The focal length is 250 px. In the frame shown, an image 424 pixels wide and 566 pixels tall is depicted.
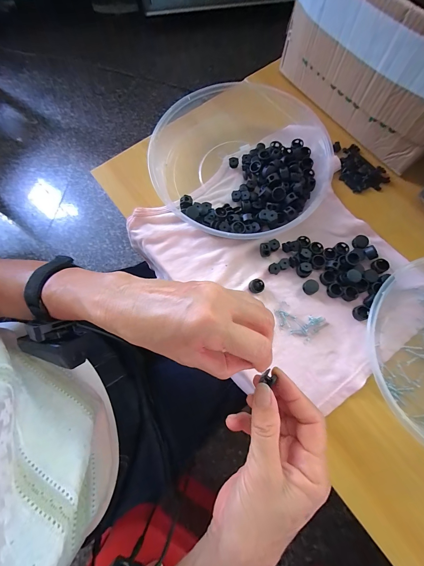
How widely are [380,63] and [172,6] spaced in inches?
53.61

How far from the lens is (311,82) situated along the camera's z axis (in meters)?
0.377

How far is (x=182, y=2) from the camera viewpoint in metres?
1.123

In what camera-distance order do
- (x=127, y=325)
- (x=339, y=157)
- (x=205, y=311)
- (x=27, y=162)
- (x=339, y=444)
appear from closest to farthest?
(x=205, y=311) < (x=127, y=325) < (x=339, y=444) < (x=339, y=157) < (x=27, y=162)

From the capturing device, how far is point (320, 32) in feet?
1.057

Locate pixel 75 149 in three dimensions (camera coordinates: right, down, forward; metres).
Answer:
(-0.560, -0.550, 1.038)

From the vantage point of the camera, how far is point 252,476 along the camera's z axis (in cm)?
17.8

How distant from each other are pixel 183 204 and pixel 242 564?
0.334 metres

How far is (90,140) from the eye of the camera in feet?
3.468

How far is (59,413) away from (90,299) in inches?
5.62

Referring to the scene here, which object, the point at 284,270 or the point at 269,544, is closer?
the point at 269,544

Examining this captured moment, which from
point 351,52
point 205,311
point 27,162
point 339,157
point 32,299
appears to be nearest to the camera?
point 205,311

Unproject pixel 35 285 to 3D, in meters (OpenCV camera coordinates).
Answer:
(-0.164, 0.003, 0.235)

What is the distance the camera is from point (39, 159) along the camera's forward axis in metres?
1.018

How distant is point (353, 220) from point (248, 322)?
0.821 feet

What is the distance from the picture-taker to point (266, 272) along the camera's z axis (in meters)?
0.319

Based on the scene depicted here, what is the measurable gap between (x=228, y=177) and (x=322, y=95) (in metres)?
0.190

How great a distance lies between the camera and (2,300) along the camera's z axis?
0.267 meters

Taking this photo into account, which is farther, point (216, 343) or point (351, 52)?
point (351, 52)

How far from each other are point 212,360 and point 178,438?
226mm

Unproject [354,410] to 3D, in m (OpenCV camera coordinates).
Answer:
(0.156, 0.140, 0.277)

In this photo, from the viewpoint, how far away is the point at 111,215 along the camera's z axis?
3.137 feet

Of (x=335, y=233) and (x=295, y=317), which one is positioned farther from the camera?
(x=335, y=233)
